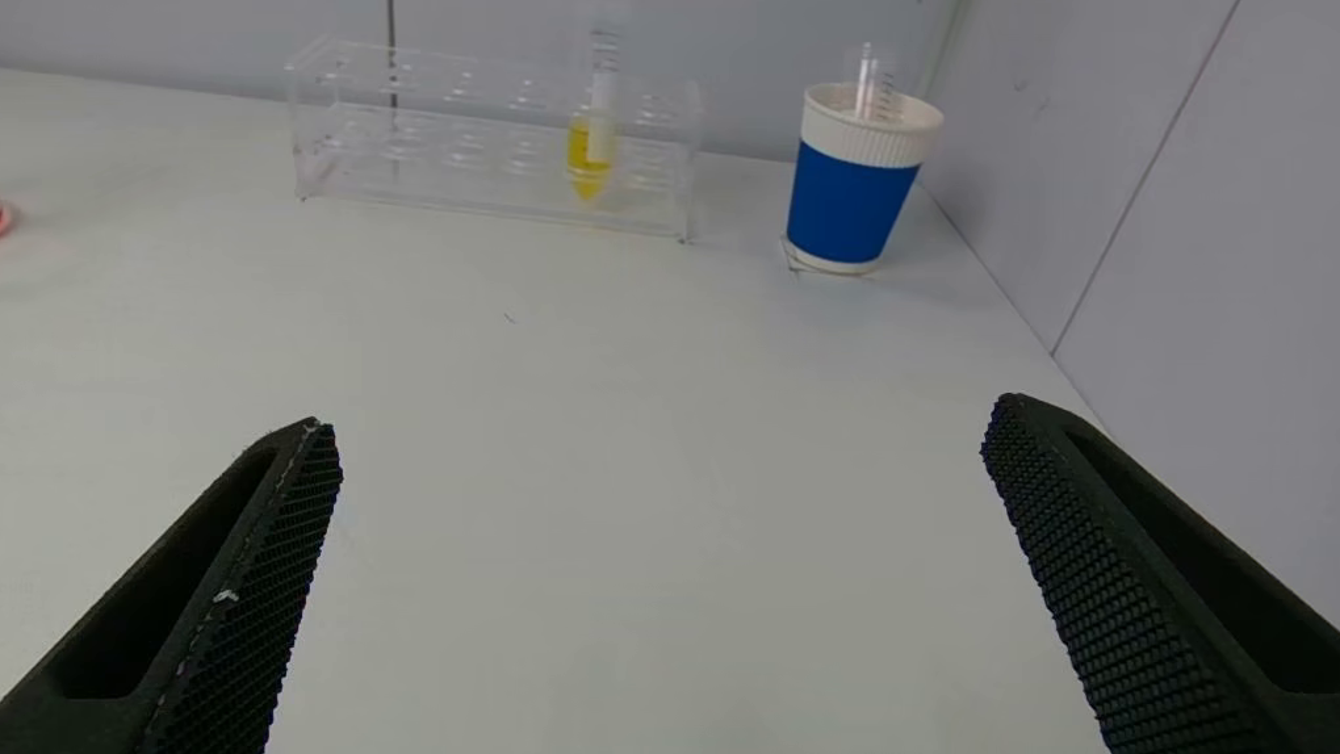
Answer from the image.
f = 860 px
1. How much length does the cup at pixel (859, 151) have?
9.1 cm.
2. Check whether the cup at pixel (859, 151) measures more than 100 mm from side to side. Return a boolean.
False
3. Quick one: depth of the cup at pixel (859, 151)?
45.9 cm.
